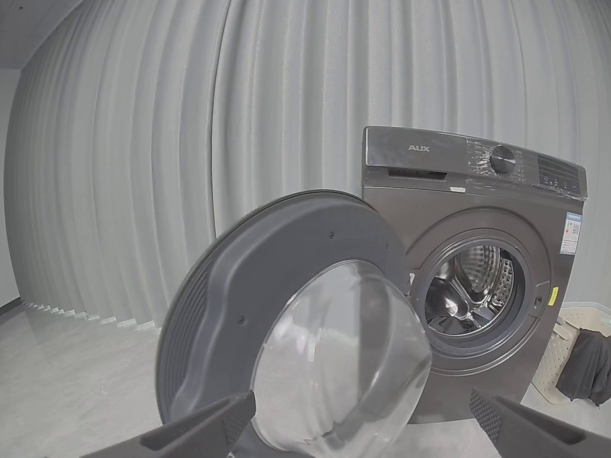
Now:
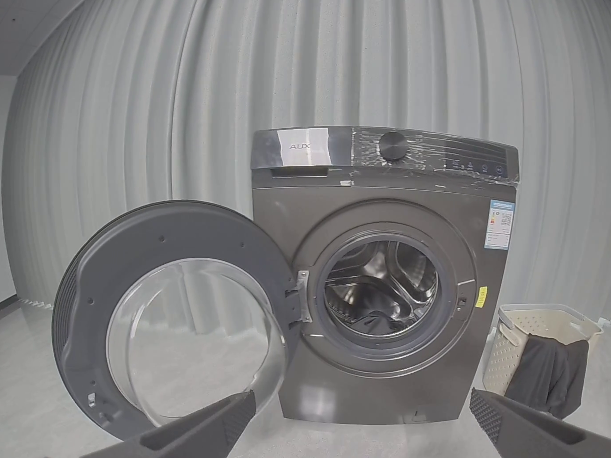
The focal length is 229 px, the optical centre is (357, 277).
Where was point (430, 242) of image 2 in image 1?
[521, 247]
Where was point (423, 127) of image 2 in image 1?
[473, 134]
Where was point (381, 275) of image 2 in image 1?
[444, 276]
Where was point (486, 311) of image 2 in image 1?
[555, 309]
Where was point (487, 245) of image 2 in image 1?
[562, 250]
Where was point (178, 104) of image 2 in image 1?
[219, 93]
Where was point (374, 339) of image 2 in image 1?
[455, 338]
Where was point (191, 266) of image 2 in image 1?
[355, 267]
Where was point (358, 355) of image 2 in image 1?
[447, 355]
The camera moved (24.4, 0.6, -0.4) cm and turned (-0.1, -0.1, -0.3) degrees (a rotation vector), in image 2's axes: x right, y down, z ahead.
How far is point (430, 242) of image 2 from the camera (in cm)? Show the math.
In image 1: (521, 247)
Lens distortion: too large to triangulate
Depth by eye ≈ 49.6 cm
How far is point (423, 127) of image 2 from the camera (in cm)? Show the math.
In image 1: (473, 134)
Lens distortion: too large to triangulate
Depth by eye ≈ 86.5 cm
